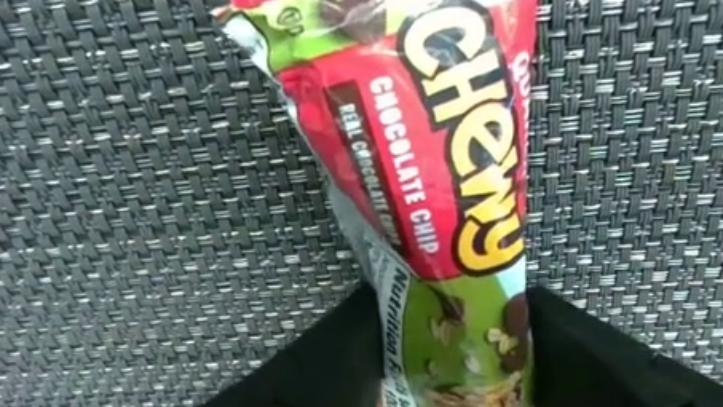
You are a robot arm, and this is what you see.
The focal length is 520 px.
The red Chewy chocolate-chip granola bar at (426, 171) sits 0.07 m from the camera.
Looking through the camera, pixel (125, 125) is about 0.12 m away.
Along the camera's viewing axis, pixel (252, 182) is 0.12 m out.
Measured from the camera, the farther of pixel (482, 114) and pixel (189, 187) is pixel (189, 187).
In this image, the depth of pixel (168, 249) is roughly 0.14 m.
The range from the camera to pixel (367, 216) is 0.08 m.
